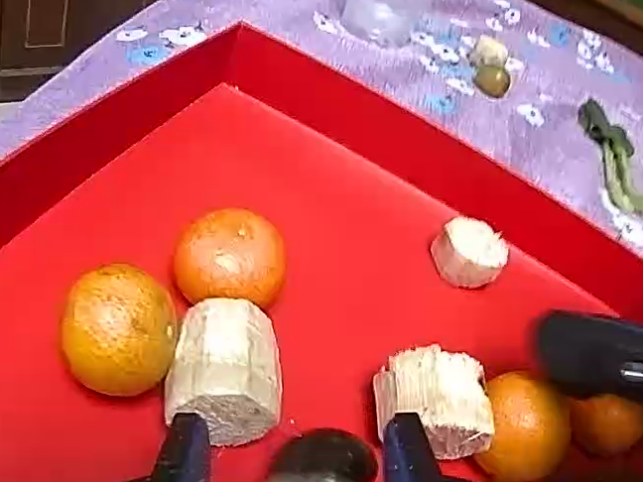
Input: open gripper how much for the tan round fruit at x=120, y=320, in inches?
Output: 1.1
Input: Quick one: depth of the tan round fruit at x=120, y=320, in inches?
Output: 5.5
